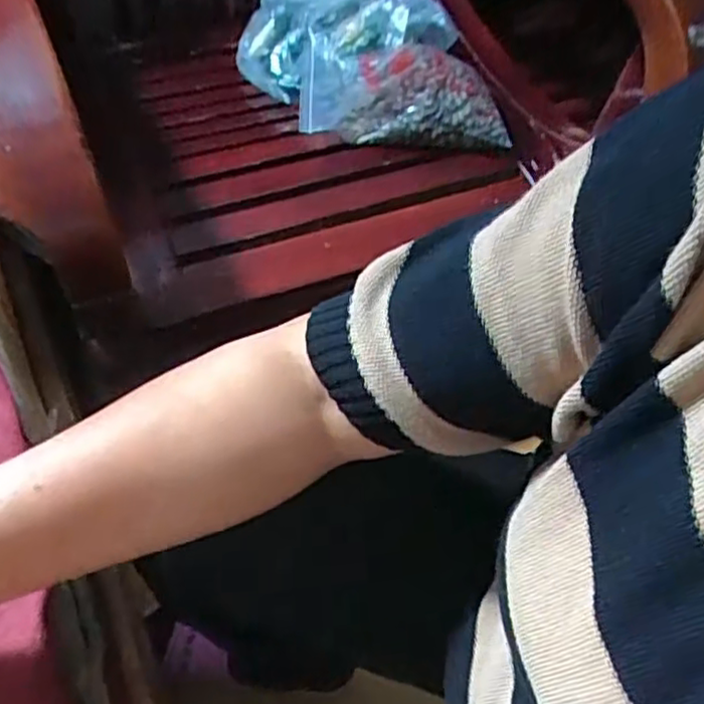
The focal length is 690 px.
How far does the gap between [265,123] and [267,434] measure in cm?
55.5

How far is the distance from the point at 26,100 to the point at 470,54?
0.583 m

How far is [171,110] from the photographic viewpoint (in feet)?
2.626

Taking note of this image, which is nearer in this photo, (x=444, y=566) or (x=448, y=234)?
(x=448, y=234)

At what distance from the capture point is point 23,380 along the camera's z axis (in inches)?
23.87

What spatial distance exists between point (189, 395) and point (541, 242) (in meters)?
0.179

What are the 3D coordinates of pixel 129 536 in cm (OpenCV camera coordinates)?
(-10.8, 8.9, 33.6)

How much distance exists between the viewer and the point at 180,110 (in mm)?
804

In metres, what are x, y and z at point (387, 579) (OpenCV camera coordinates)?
(0.025, 0.161, 0.491)

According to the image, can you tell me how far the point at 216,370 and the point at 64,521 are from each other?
0.320ft

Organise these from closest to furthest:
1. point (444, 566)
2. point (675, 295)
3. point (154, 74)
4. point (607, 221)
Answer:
point (675, 295), point (607, 221), point (444, 566), point (154, 74)

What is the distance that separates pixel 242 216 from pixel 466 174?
240mm

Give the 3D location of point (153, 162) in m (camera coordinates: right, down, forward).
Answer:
(-0.273, -0.260, 0.952)

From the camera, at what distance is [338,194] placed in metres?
0.722

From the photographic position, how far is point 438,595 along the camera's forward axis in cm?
49.7

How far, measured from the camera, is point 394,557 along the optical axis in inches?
19.25

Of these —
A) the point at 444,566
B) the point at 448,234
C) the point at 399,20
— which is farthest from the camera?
the point at 399,20

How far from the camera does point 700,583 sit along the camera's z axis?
0.762 ft

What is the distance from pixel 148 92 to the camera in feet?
2.704

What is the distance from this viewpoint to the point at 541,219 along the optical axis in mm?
275

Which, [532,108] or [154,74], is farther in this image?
[532,108]

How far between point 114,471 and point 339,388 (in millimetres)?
112
